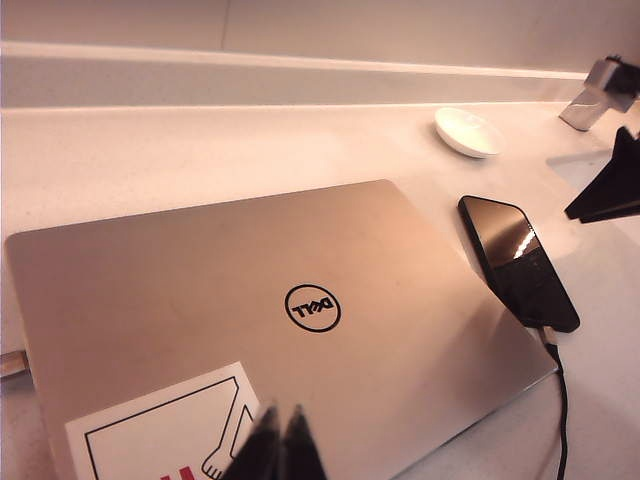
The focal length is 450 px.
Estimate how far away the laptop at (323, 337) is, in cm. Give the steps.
Actual size ≈ 32.4 cm
Opposite edges: (34, 379), (508, 311)
Apparent size = √((508 − 34)² + (379 − 311)²) = 479 px
Distance from the camera = focal length × actual size ÷ apparent size = 450 × 32.4 ÷ 479 = 30.4 cm
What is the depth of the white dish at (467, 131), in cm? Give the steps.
Actual size ≈ 9.4 cm
Opposite edges: (434, 117), (497, 148)
Apparent size = √((497 − 434)² + (148 − 117)²) = 70 px
Distance from the camera = focal length × actual size ÷ apparent size = 450 × 9.4 ÷ 70 = 60.4 cm
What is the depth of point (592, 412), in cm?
35.0
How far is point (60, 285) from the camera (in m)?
0.263
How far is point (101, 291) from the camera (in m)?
0.269
